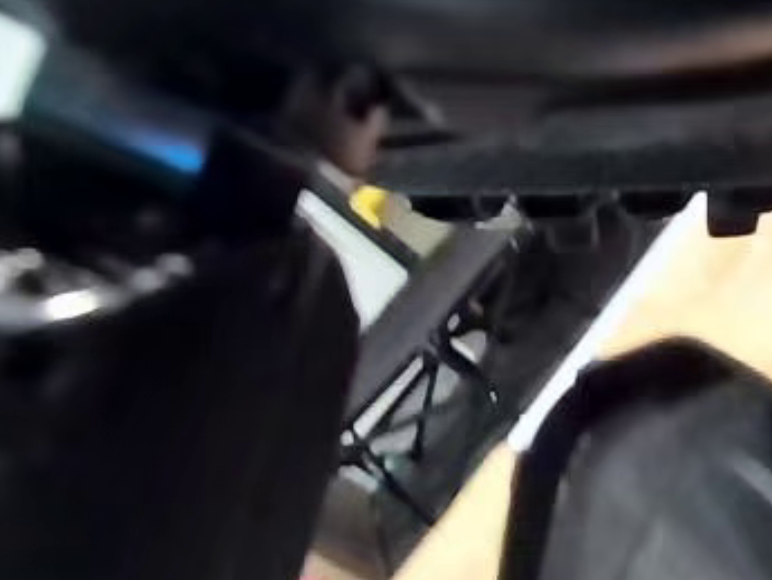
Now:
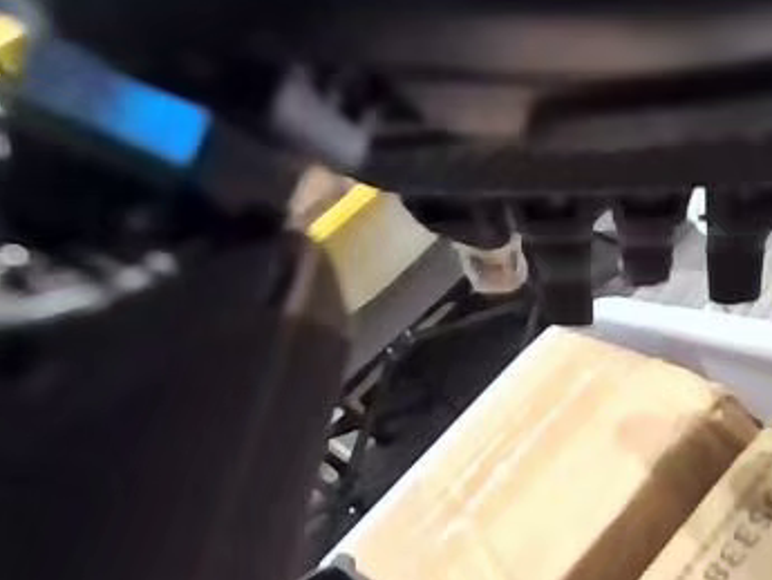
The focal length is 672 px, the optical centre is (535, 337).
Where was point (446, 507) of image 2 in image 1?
[744, 247]
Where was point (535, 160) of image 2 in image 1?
on the gripper
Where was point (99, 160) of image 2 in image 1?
on the gripper
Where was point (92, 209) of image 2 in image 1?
on the gripper
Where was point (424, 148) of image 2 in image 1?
on the gripper
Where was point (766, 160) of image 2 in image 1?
on the gripper
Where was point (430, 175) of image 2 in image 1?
on the gripper
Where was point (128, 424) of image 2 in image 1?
on the gripper
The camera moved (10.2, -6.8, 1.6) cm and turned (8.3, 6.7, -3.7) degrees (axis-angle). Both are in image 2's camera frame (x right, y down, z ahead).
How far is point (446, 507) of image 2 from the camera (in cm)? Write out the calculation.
Match in image 1: (744, 247)
Lens distortion: small
Without the rotation = (744, 247) rotated by (-8.3, -6.7, 3.7) degrees = (661, 357)
Parallax in x = 661 - 446 = 215 px
Pixels from centre = 661 - 535 = 126 px
Depth = (focal length × move right - pixels from centre × move ahead) / parallax = (672 × 10.2 - 126 × 1.6) / 215 = (6854.4 - 201.6) / 215 = 6652.8 / 215 = 30.9 cm
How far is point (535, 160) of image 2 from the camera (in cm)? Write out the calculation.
Match in image 1: it moves with the camera, so can't triangulate
Estimated depth ≈ 6.4 cm
